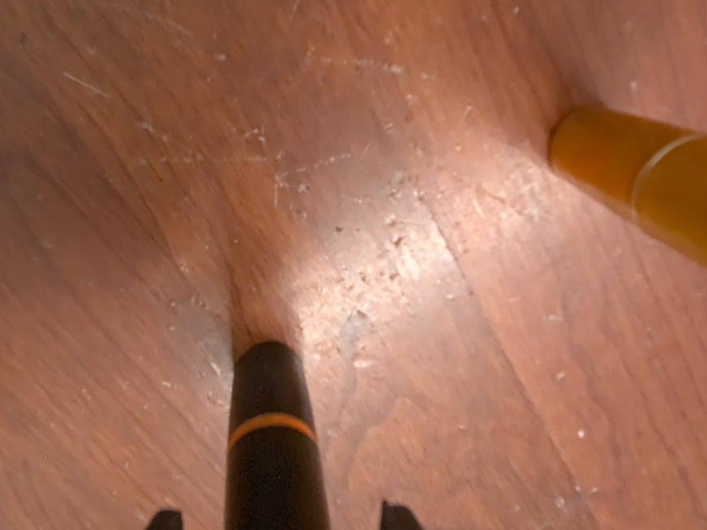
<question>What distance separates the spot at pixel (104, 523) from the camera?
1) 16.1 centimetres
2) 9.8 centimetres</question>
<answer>1)</answer>
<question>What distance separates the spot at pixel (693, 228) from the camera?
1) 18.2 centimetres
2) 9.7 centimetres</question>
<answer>2)</answer>
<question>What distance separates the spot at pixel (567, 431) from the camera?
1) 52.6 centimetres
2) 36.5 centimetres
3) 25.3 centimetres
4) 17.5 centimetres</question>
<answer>4)</answer>
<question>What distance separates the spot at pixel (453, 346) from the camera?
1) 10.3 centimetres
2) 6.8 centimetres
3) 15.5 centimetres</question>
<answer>3)</answer>
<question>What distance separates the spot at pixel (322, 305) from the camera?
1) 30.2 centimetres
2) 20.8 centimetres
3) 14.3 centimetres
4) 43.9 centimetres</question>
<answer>3)</answer>
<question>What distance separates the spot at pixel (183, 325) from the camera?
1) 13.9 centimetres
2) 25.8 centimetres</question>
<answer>1)</answer>
